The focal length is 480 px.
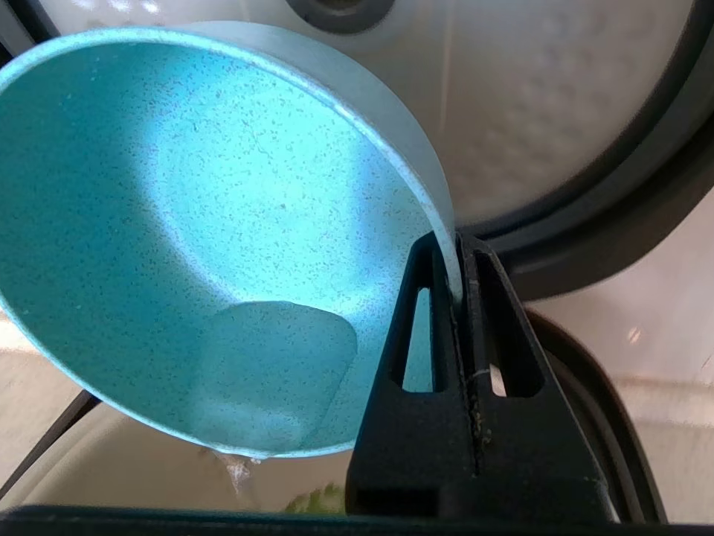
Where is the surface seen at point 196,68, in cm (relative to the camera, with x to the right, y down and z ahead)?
(-4.5, -5.7, 14.1)

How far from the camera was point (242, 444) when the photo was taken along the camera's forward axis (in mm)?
164

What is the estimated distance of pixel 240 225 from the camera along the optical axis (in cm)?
18.1

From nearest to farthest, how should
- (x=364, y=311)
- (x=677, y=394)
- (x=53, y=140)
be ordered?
1. (x=53, y=140)
2. (x=364, y=311)
3. (x=677, y=394)

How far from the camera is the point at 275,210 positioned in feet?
0.58

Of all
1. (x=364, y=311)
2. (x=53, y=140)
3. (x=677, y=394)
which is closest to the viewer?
(x=53, y=140)

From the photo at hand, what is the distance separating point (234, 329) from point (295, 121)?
83mm

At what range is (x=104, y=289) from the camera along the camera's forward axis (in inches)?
6.50

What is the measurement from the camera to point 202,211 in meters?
0.18

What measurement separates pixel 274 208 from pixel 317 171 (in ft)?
0.07

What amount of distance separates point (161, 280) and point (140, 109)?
6.1cm

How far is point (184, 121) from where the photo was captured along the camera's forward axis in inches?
6.08

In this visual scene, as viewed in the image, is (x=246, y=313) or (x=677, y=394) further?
(x=677, y=394)

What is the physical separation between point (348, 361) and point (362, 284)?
3.0cm

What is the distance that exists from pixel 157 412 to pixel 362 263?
0.09 metres

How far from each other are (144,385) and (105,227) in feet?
0.18

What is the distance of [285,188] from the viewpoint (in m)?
0.17

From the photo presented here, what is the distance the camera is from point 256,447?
6.44 inches

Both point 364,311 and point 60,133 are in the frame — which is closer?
point 60,133

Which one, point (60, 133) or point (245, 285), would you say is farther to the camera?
point (245, 285)

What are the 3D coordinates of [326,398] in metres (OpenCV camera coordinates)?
(-0.011, 0.047, 0.174)

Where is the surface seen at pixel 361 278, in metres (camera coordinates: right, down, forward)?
(0.002, 0.004, 0.184)

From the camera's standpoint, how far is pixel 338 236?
178 mm
